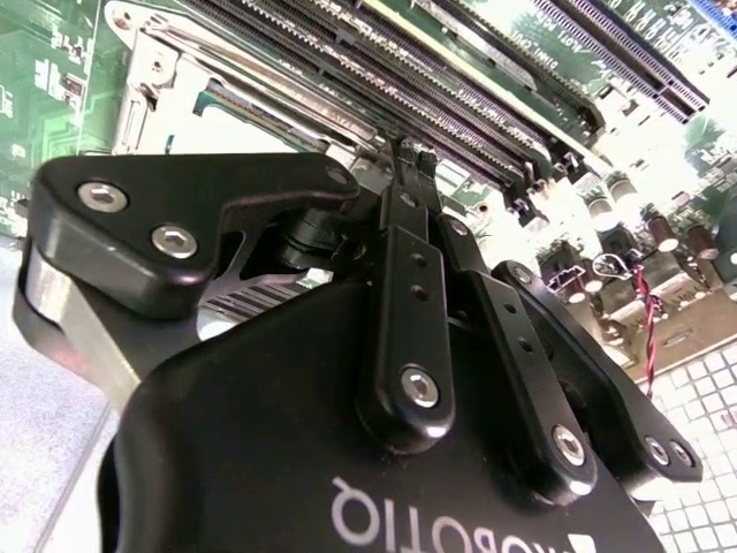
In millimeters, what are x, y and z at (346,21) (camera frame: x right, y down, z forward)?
(-5, -67, 120)

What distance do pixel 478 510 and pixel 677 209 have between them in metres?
0.14

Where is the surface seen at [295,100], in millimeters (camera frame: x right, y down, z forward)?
(-21, -53, 138)

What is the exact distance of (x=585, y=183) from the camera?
134 millimetres

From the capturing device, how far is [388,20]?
11.9cm

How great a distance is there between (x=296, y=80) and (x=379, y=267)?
7.2 cm

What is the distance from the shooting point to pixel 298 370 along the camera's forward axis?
0.237 ft

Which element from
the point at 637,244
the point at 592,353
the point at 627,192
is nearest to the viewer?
the point at 592,353

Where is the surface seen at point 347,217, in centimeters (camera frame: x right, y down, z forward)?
(-0.5, -1.5, 11.9)

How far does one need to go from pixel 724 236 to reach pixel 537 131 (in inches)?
3.36

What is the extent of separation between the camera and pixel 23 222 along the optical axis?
0.19 metres

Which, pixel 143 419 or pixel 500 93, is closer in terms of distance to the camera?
pixel 143 419

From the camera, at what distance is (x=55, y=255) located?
0.238 feet

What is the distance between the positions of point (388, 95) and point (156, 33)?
6.7 cm

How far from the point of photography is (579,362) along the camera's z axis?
0.11 metres

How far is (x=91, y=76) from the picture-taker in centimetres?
13.9

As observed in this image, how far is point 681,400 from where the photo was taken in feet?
0.53

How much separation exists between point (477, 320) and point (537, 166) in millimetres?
68

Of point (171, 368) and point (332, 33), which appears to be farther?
point (332, 33)

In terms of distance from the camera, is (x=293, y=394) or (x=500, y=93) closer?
(x=293, y=394)

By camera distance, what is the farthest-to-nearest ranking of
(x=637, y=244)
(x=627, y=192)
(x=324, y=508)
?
1. (x=637, y=244)
2. (x=627, y=192)
3. (x=324, y=508)

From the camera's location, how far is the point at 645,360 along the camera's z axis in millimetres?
176

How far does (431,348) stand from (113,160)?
0.07 metres
